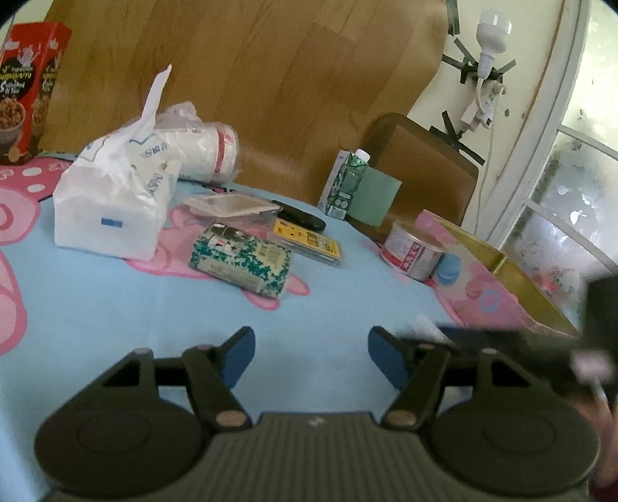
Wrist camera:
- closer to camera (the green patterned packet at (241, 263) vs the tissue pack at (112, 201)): tissue pack
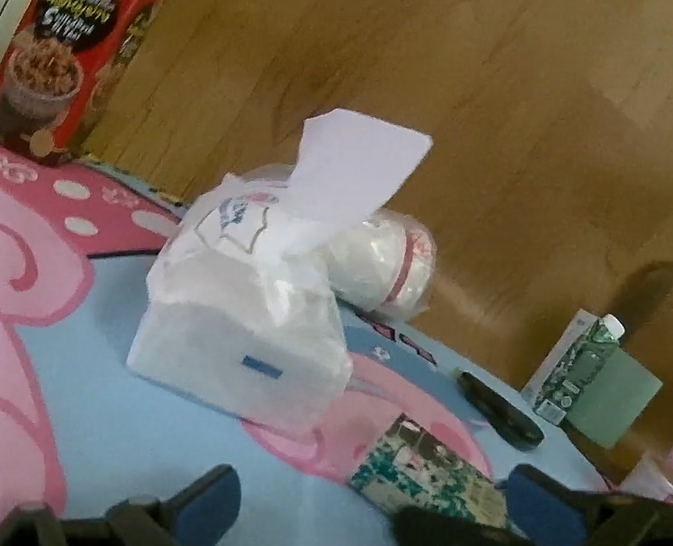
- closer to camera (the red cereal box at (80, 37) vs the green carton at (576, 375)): red cereal box
